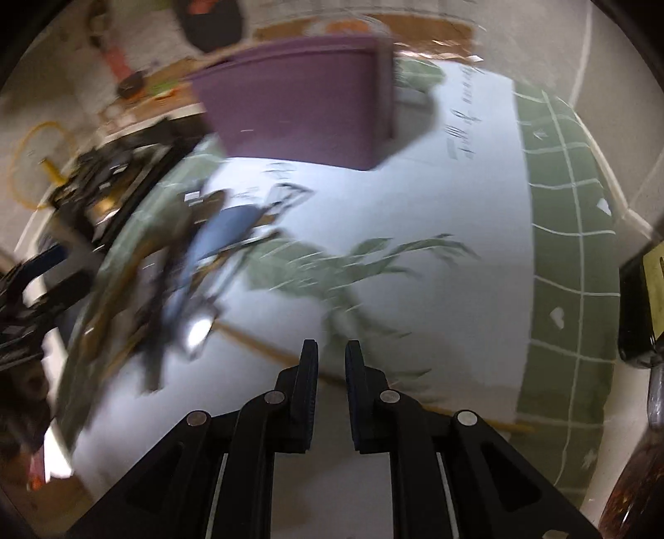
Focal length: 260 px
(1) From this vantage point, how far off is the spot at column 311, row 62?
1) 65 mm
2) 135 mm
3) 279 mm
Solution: 2)
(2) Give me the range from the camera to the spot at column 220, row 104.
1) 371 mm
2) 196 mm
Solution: 2)
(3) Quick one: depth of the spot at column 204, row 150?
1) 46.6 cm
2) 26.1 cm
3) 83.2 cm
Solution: 2)
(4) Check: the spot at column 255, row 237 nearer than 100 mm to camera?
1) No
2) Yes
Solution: 1)
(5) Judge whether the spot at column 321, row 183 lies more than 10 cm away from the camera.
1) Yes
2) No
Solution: 1)
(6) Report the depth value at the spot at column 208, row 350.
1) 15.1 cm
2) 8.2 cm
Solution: 1)
